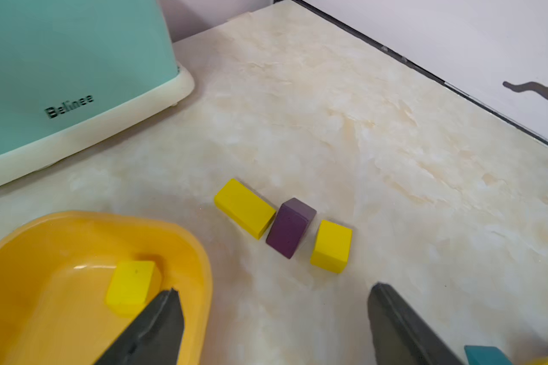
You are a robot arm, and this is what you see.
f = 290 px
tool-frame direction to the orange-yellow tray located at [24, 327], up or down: Down
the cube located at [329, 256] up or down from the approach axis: Down
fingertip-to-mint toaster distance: 12in
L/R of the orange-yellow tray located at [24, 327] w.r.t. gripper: Left
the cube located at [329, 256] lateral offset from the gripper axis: Right by 2in
